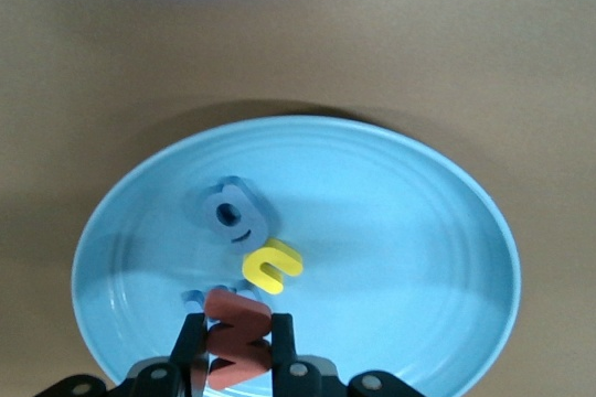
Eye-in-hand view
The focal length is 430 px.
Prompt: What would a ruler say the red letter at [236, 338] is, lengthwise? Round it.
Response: 0.03 meters

